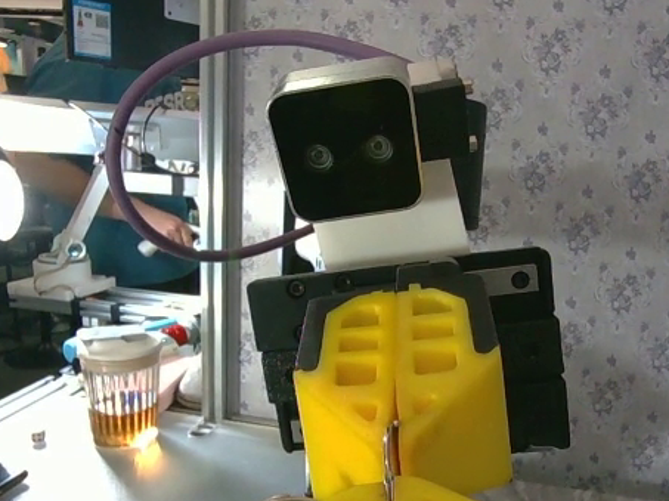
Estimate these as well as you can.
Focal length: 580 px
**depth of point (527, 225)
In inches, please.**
26.0 inches

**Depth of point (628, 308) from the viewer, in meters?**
0.642 meters

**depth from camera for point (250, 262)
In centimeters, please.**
75.3 centimeters

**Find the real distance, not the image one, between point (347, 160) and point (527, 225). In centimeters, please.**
53.1 centimeters

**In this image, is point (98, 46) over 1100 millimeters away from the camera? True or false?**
False

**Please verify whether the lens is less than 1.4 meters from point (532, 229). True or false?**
True

